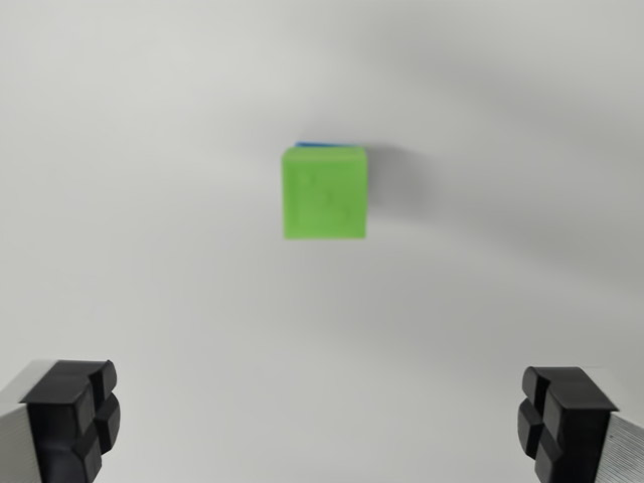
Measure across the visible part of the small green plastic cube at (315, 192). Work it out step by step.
Actual span ≈ 5.3 cm
Opposite edges: (283, 193), (367, 191)
Span in pixels = sqrt((367 - 283)^2 + (193 - 191)^2) = 84 px
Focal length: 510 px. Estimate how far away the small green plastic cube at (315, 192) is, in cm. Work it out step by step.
Distance from the camera = focal length * actual span / span in pixels = 510 * 5.3 / 84 = 32.2 cm
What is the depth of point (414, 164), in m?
0.420
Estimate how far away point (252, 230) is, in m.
0.436
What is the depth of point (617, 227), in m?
0.437
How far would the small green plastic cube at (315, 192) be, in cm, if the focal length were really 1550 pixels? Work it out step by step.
Distance from the camera = focal length * actual span / span in pixels = 1550 * 5.3 / 84 = 97.8 cm
